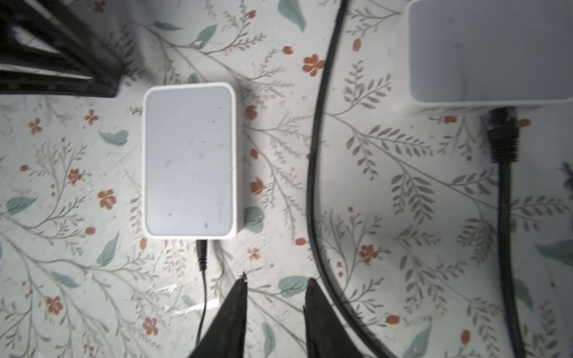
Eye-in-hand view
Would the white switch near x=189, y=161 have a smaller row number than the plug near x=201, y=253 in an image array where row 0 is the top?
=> Yes.
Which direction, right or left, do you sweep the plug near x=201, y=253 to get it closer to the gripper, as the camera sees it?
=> Right.
